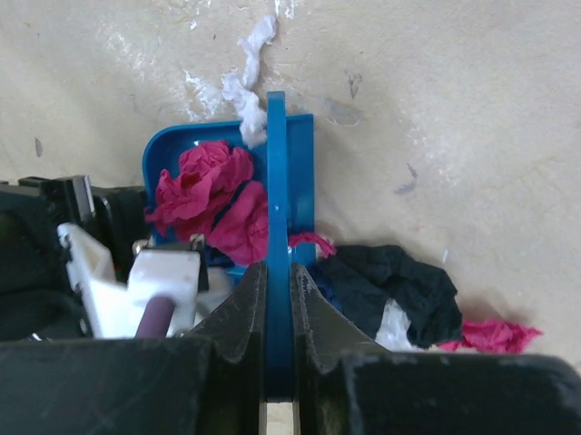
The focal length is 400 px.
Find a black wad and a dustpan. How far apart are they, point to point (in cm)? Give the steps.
Black wad: pixel (390, 281), depth ≈ 25.0 cm
Dustpan: pixel (163, 154), depth ≈ 25.8 cm
Offset across the image ≈ 16.8 cm
Depth offset = 25.8 - 25.0 = 0.8 cm
Distance = √(offset across the image² + depth offset²) = √(16.8² + 0.8²) = 16.8 cm
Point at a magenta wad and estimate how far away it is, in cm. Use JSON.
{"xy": [495, 335], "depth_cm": 24.9}
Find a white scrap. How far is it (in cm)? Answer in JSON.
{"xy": [250, 86], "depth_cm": 25.0}
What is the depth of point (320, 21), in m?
0.230
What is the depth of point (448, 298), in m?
0.247
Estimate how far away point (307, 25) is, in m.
0.233
